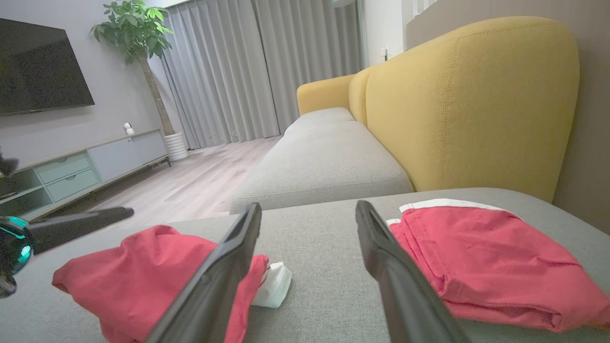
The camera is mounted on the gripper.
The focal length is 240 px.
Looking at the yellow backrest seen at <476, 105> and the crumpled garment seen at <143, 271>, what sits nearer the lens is the crumpled garment.
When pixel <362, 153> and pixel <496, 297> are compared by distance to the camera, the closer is pixel <496, 297>.
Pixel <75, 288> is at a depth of 20 cm.
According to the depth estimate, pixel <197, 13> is 325 cm from the camera.
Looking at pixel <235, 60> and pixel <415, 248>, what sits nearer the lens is pixel <415, 248>.
